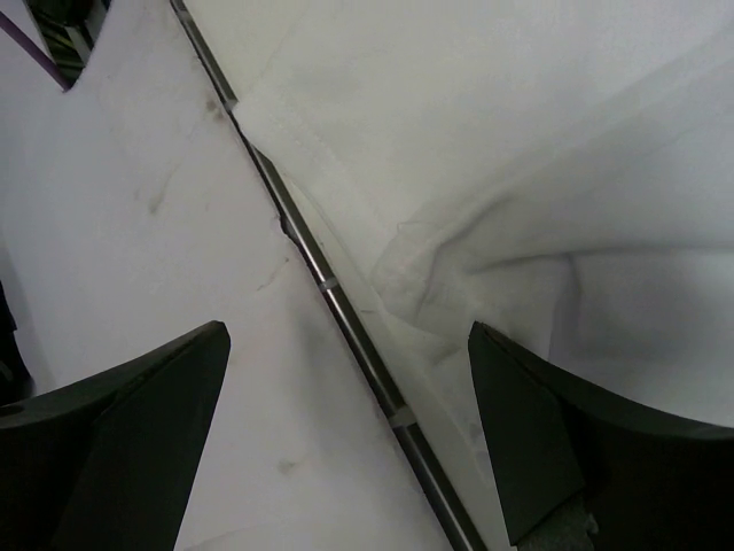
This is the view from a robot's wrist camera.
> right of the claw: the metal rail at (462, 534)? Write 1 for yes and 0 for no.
1
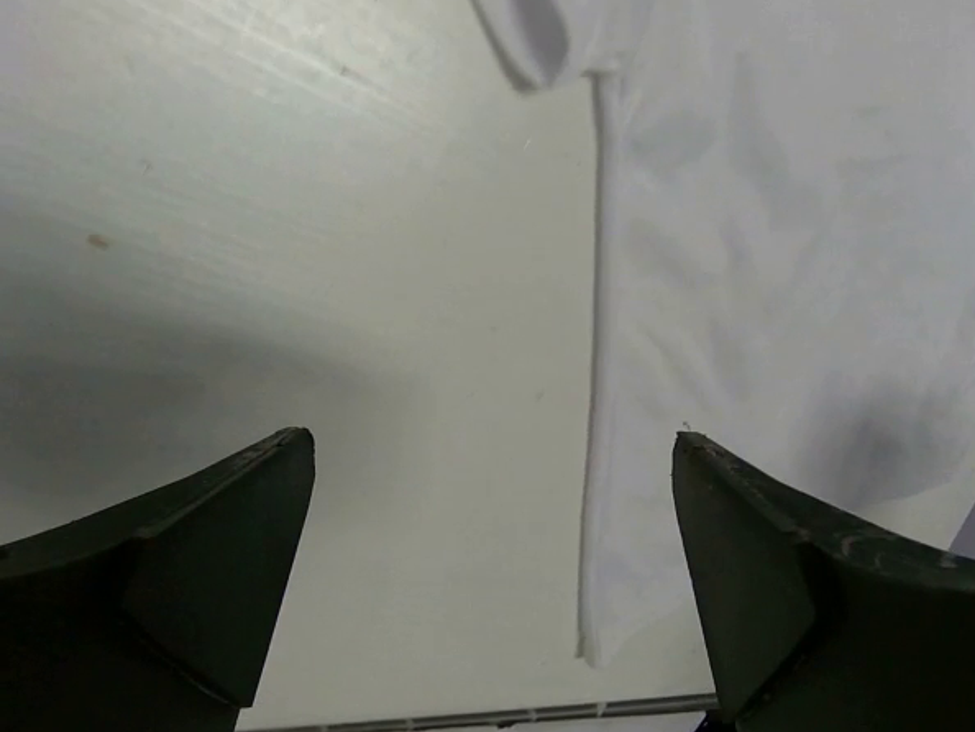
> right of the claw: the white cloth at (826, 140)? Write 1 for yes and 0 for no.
1
